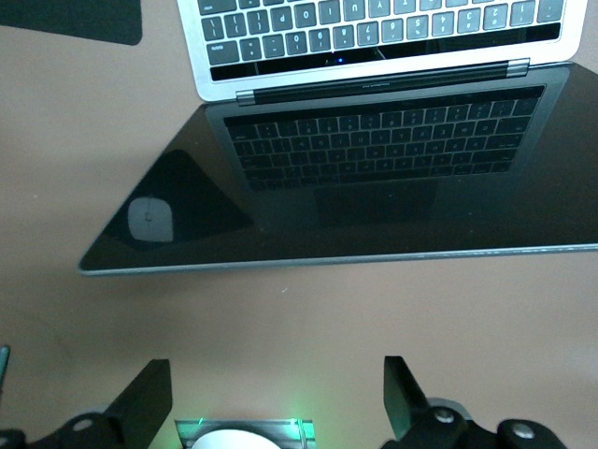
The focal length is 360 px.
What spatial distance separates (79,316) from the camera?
1.463 feet

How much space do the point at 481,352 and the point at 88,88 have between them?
0.485 meters

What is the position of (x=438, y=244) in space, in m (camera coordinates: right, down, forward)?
(0.053, 0.006, 0.141)

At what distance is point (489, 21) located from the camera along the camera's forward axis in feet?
0.890

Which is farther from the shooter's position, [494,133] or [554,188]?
[494,133]

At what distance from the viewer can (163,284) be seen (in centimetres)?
41.1

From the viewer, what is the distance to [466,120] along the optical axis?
22.8 centimetres

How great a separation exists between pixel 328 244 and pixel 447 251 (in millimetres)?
46

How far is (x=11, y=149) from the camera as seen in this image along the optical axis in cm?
36.0

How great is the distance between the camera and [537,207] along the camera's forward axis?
0.492ft

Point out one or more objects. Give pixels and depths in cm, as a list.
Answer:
- screen (373, 196): 17.5 cm

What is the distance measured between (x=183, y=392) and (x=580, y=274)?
19.14 inches

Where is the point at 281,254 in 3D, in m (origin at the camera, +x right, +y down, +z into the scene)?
(-0.008, 0.011, 0.149)

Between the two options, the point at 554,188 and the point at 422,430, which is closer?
the point at 422,430

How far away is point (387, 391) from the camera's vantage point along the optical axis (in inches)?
5.68

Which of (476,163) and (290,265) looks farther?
(476,163)

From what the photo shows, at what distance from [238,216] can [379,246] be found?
0.233ft

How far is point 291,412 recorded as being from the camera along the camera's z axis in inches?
18.87
